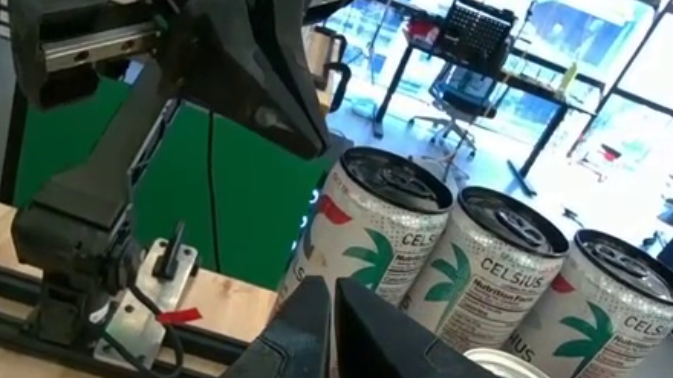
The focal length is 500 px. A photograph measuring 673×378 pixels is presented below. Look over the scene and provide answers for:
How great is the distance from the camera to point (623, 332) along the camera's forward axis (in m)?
0.22

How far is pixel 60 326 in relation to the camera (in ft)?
1.28

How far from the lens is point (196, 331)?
47.6cm

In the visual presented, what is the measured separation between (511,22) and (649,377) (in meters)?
2.33

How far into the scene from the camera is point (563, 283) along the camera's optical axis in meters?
0.23

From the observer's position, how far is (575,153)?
4137mm

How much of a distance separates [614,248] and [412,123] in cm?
395.0

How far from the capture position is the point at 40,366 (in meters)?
0.40

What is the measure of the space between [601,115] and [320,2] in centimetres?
432.9

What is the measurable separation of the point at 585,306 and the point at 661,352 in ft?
9.72

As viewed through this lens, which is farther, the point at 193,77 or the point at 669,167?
the point at 669,167

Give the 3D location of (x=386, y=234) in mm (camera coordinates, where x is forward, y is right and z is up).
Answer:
(204, 20, -19)

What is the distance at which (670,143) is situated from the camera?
12.960ft

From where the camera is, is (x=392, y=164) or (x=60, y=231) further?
(x=60, y=231)

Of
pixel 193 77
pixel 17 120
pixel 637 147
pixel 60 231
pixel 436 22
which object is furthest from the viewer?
pixel 637 147

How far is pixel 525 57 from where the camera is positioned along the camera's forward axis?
12.821 ft

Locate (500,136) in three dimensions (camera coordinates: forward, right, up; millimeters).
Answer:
(4140, 1308, 413)

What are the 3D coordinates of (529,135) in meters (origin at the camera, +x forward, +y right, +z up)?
(4.136, 1.534, 0.423)

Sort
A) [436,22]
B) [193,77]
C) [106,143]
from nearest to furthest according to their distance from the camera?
[193,77], [106,143], [436,22]

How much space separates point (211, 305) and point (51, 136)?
1.08 metres

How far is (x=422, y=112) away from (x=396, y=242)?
3.96 m

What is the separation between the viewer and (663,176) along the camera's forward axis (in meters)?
3.96

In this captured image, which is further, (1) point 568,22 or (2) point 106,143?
(1) point 568,22
